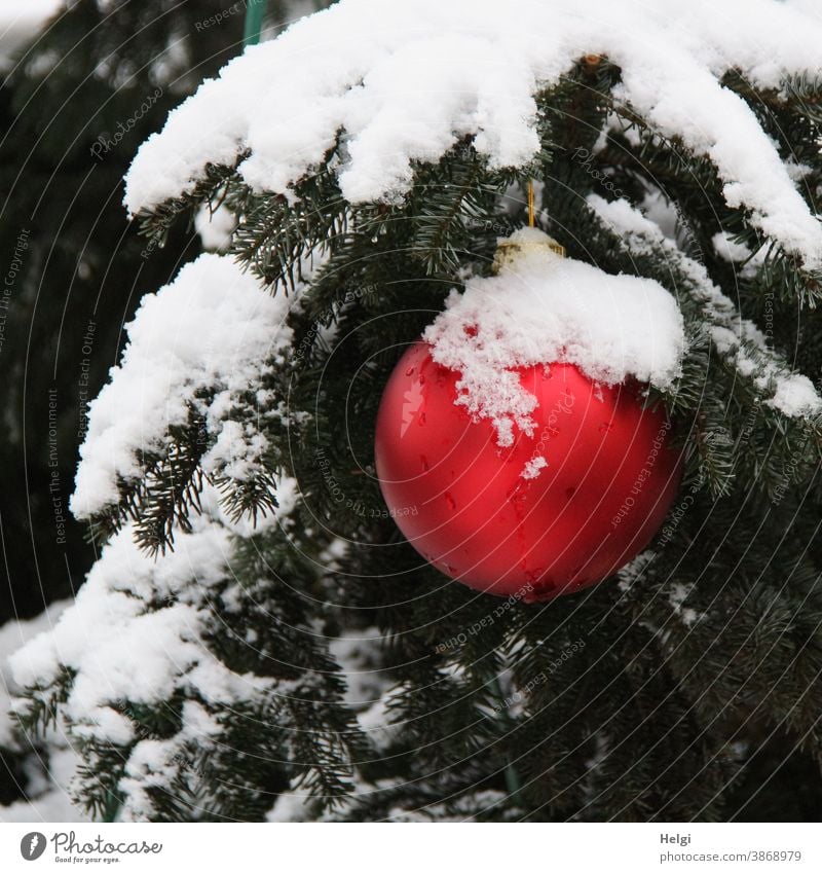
**Question:** Would the red christmas bauble make it through a 60 mm-wide passage? (Y/N)
**Answer:** N

**Question:** What's the camera depth reading for the red christmas bauble in millimeters?
**Answer:** 416 mm

